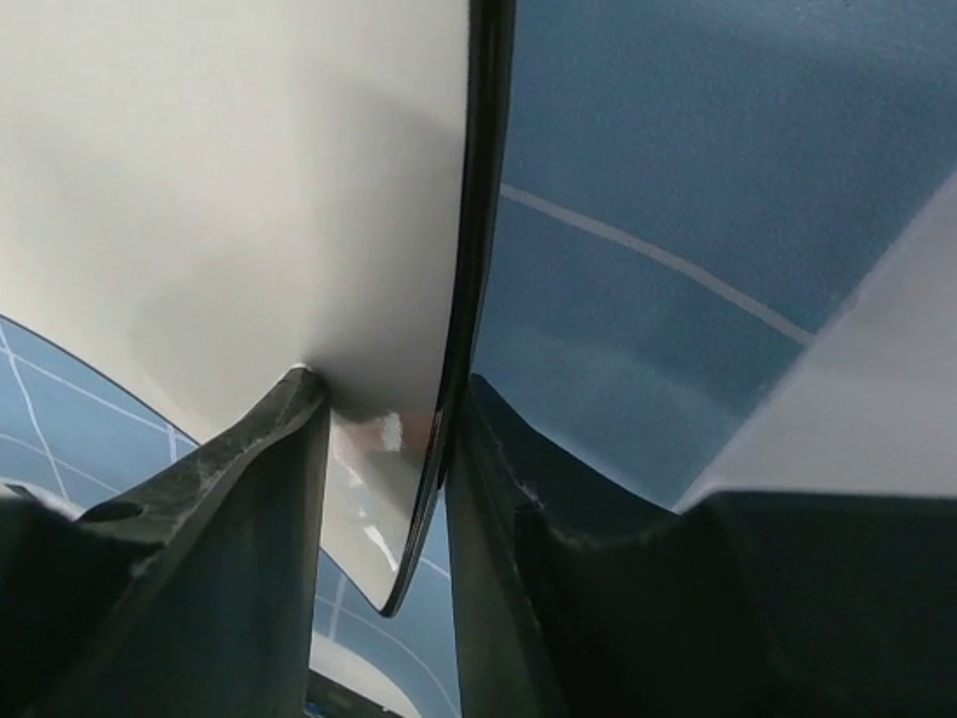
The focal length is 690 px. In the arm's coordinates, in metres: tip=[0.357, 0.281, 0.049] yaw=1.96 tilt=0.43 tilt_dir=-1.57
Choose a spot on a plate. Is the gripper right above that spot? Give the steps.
Plate: at (194, 143)
Going straight down, the gripper lands at: (414, 332)
Offset right in the image ≈ -0.057 m
Offset up in the image ≈ 0.034 m
Image right, in the arm's axes = (cos(yaw), sin(yaw)) = (cos(1.96), sin(1.96)) = (-0.379, 0.925)
Image up, in the arm's axes = (-sin(yaw), cos(yaw)) = (-0.925, -0.379)
Move = offset right × image right + offset up × image up = -0.057 × (-0.379, 0.925) + 0.034 × (-0.925, -0.379) = (-0.010, -0.066) m
Goal = tip + move = (0.357, 0.281) + (-0.010, -0.066) = (0.347, 0.215) m
Length of the move = √((-0.010)² + (-0.066)²) = 0.067 m
Lined up (within 0.02 m)? 0.067 ≥ 0.02, so no
